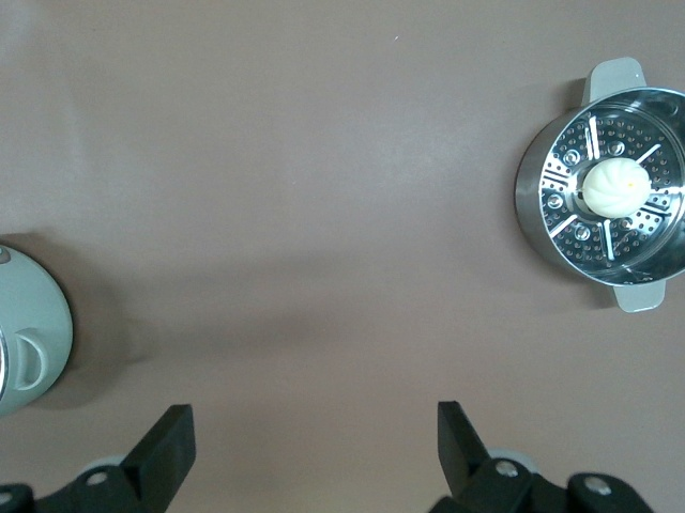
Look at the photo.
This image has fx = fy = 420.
In this image, the depth of the point at (465,263) is roughly 589 millimetres.
For the point at (454,472) versus the point at (248,205), the deeper object is the point at (248,205).
From the point at (268,224) to the point at (248,205) it is 38 millimetres.
From the viewpoint of this photo, the point at (72,273) is 605 millimetres away.
From the lens, the point at (268,224) is about 588 millimetres away.
The actual distance between the point at (465,263) and the point at (271,77) is close to 372 millimetres.
The range from the camera to the point at (271,77) is 560 millimetres.
